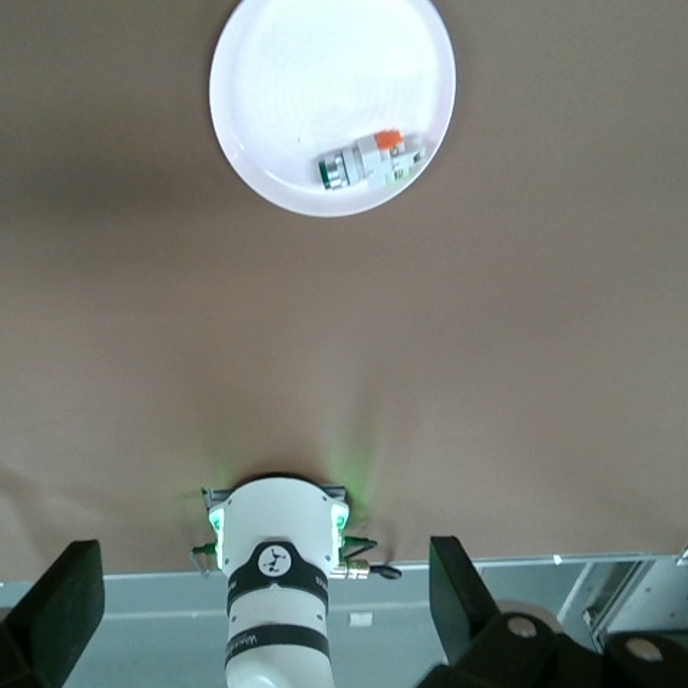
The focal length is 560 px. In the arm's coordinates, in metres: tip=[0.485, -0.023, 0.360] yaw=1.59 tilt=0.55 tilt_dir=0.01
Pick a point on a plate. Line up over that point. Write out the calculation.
Plate: at (310, 75)
Going straight down, the gripper lands at: (285, 145)
Gap right in the image ≈ 0.020 m
Gap up in the image ≈ 0.053 m
Image right, in the arm's axes = (cos(yaw), sin(yaw)) = (cos(1.59), sin(1.59)) = (-0.019, 1.000)
Image up, in the arm's axes = (-sin(yaw), cos(yaw)) = (-1.000, -0.019)
Move = gap right × image right + gap up × image up = 0.020 × (-0.019, 1.000) + 0.053 × (-1.000, -0.019) = (-0.053, 0.019) m
Goal = tip + move = (0.485, -0.023) + (-0.053, 0.019) = (0.432, -0.004) m
Length of the move = √((-0.053)² + 0.019²) = 0.056 m
Lined up already (within 0.02 m)? 0.056 ≥ 0.02, so no
